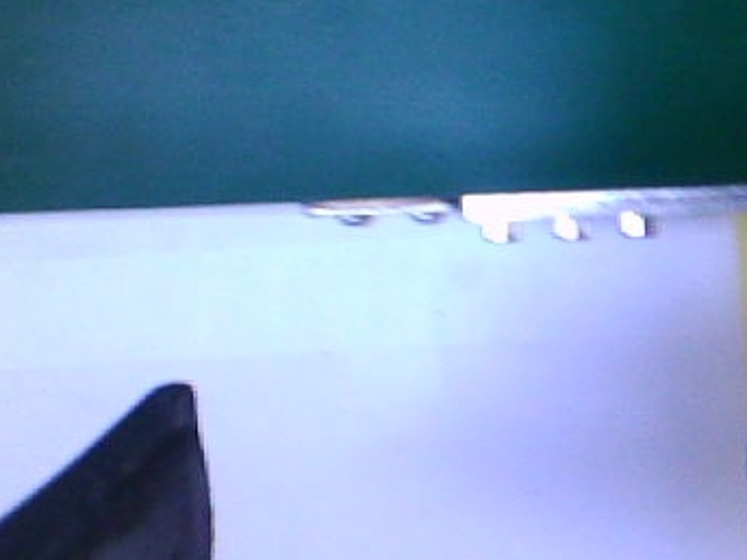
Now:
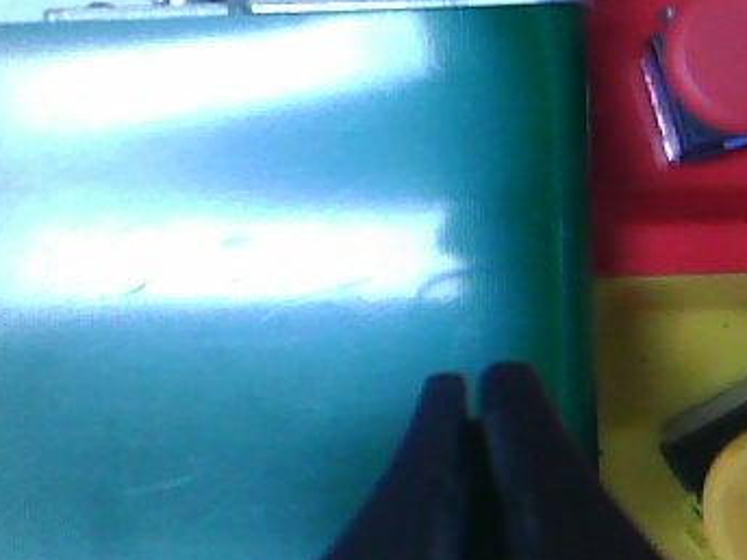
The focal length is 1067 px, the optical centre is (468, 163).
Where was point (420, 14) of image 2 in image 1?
out of view
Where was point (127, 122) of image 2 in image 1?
out of view
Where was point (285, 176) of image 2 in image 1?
out of view
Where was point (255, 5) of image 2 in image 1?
out of view
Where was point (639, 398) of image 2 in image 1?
out of view
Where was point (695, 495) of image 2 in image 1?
out of view
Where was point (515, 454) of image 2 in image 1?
on the gripper
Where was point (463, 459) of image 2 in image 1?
on the gripper
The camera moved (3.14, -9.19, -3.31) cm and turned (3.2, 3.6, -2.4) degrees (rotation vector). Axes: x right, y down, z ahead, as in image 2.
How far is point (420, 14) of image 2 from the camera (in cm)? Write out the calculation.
Same point in image 1: out of view, so can't triangulate
Estimated depth: about 25.0 cm
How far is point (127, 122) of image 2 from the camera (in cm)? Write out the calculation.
Same point in image 1: out of view, so can't triangulate
Estimated depth: about 25.2 cm
